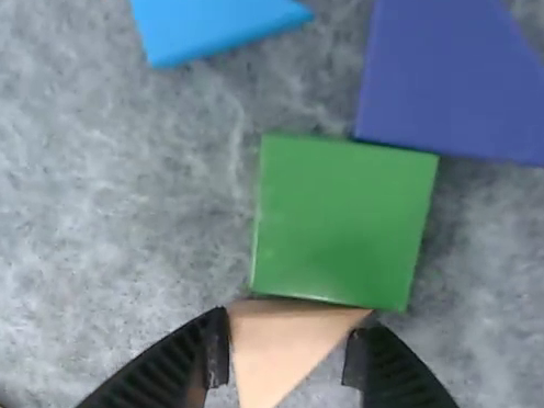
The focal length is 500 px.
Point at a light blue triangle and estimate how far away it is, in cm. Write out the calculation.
Location: (201, 19)
Edges: (137, 25), (296, 25)
Apparent size = 296 - 137 = 159 px
Actual size: about 3.1 cm
Distance from the camera = focal length * actual size / apparent size = 500 * 3.1 / 159 = 9.7 cm
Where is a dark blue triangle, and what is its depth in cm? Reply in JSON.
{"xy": [454, 77], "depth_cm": 9.2}
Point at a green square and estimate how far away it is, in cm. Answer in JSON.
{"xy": [339, 223], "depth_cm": 10.5}
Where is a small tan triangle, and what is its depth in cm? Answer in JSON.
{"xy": [279, 359], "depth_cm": 11.5}
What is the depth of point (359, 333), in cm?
11.2
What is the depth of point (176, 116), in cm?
11.3
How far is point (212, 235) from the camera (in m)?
0.121
